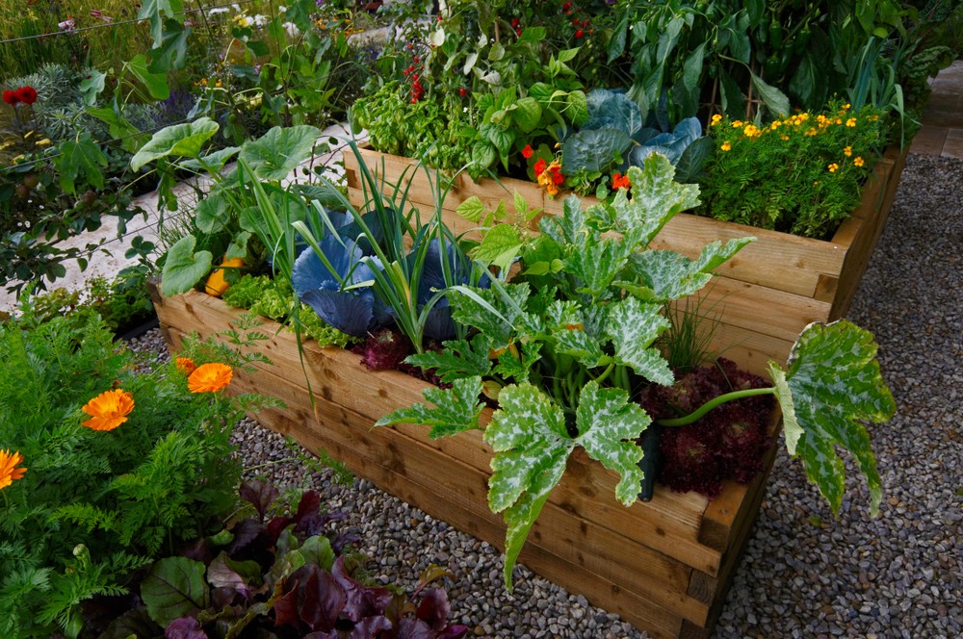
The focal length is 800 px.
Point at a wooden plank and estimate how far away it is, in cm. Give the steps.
Location: (401, 388)
Opposite edges: (166, 299), (720, 553)
Size in pixels = √((720 − 166)² + (553 − 299)²) = 609 px
Physical size ≈ 145.0 cm
Distance = focal length × physical size / size in pixels = 800 × 145.0 / 609 = 190.5 cm
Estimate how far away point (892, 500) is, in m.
2.217
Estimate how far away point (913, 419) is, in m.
2.508
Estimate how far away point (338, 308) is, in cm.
196.6
